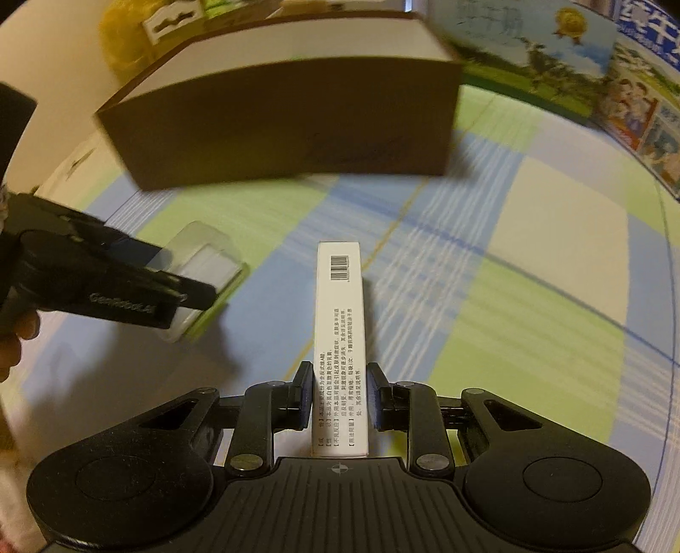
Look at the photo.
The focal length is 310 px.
In this image, the spot at (x=582, y=185) is behind the white carton at (x=339, y=340) by roughly 12.7 centimetres.
In this image, the spot at (x=112, y=213) is behind the spot at (x=310, y=542) by roughly 25.7 centimetres.
In this image, the spot at (x=369, y=359) is behind the spot at (x=327, y=350) by roughly 5.7 centimetres.
Taking depth into account, the spot at (x=112, y=213) and the white carton at (x=339, y=340) are 32.8 centimetres apart.
From the lens, the spot at (x=352, y=122) is about 23.4 centimetres away.
